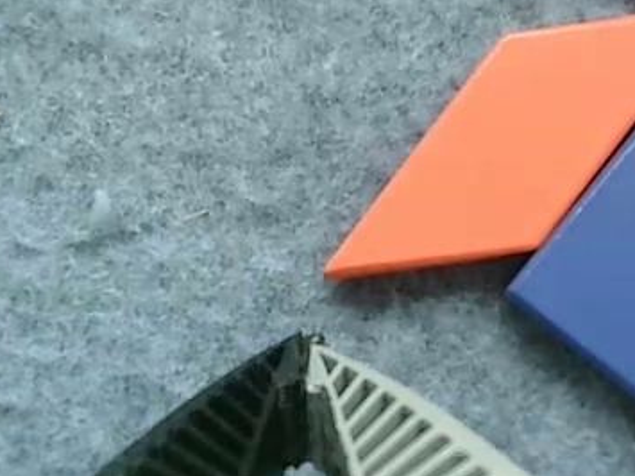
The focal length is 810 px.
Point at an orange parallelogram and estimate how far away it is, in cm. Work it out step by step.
Pixel: (532, 151)
Edge pixels: (457, 91), (582, 189)
Size in the image = sqrt((582 - 457)^2 + (189 - 91)^2) = 159 px
True size: about 2.5 cm
Distance from the camera = focal length * true size / size in the image = 810 * 2.5 / 159 = 12.7 cm
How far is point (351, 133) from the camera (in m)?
0.139
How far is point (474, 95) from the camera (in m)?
0.128
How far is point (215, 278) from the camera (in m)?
0.139
